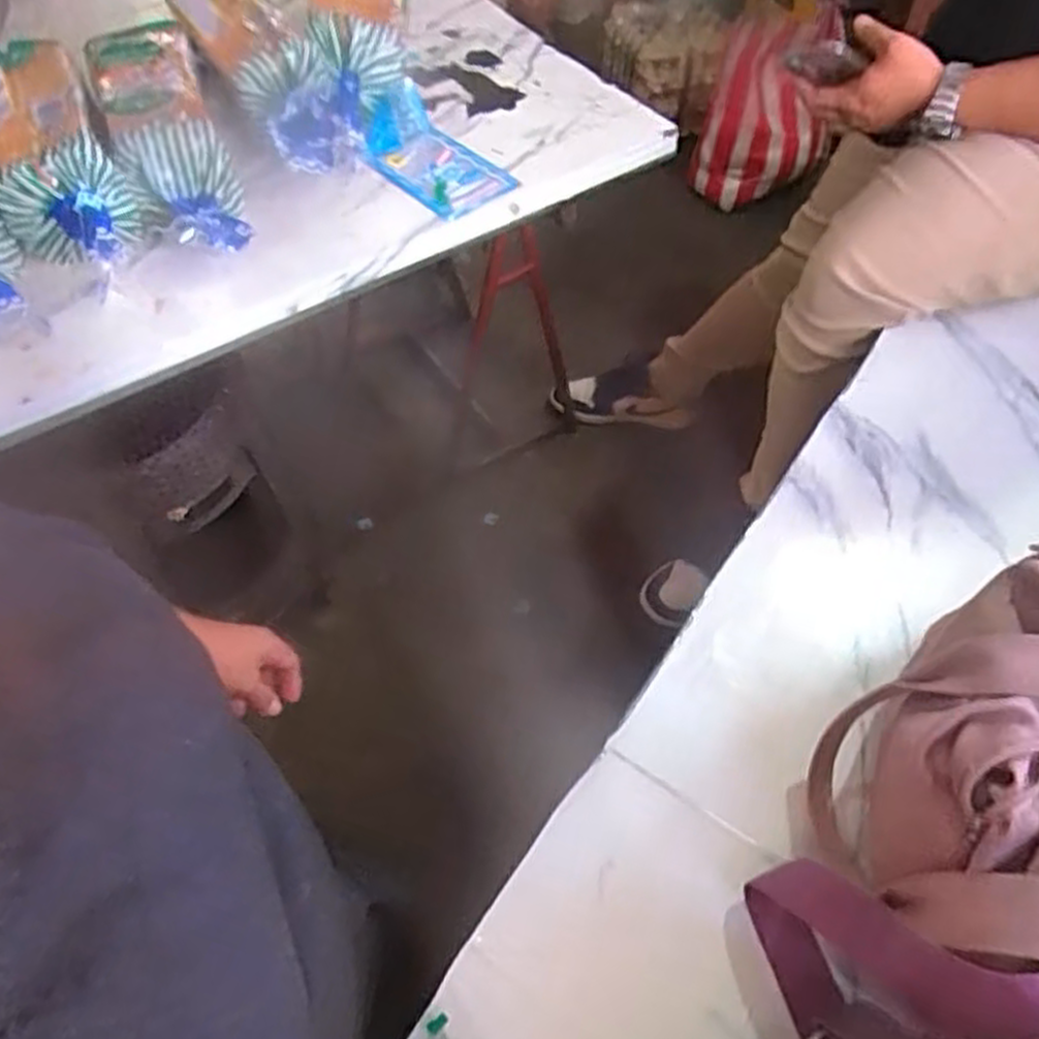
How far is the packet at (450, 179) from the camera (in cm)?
101.0
